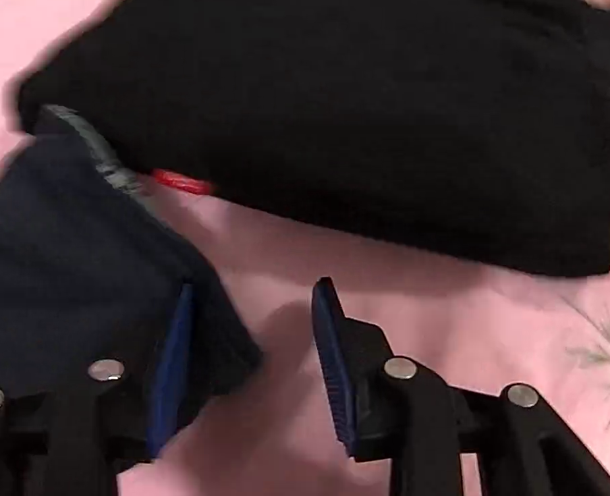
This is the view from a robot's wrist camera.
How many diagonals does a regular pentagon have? A regular pentagon has five diagonals.
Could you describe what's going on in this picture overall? A gripper with two black jaws and blue inner pads reaches in from the bottom over a pink cloth surface. A dark navy piece of fabric lies on the left, by one of the jaws, and a larger black piece of fabric stretches across the top. A small bit of red shows at the edge of the black fabric.
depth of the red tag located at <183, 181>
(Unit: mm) 145 mm
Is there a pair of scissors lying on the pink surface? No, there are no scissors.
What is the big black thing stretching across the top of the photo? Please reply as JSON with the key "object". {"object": "a piece of black fabric, possibly folded clothing"}
